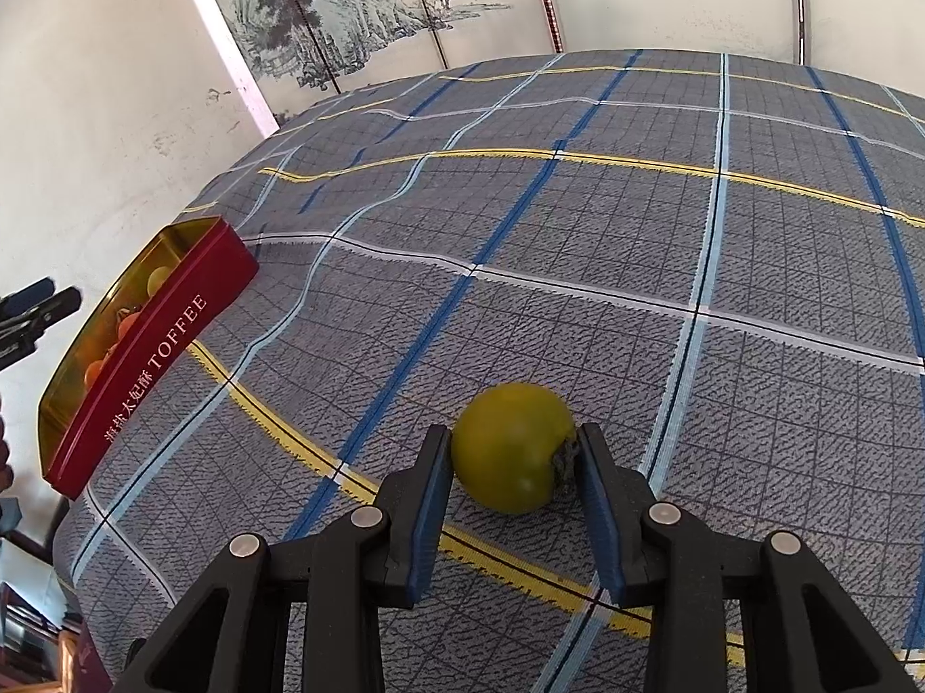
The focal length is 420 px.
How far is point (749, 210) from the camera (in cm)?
18.1
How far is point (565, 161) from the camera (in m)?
0.247
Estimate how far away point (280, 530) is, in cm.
12.9
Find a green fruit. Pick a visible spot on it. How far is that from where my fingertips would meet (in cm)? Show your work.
Where the fingertips would meet: at (514, 445), depth: about 12.9 cm
Green fruit: at (507, 436), depth: about 10.1 cm
Forward = object depth - fingertip depth = 10.1 - 12.9 = -2.8 cm
Right of the fingertips: about -0.2 cm
Down from the fingertips: about -1.0 cm
Straight-line distance = sqrt(forward^2 + right^2 + down^2) = sqrt((-2.8)^2 + (-0.2)^2 + (-1.0)^2) = 3.0 cm
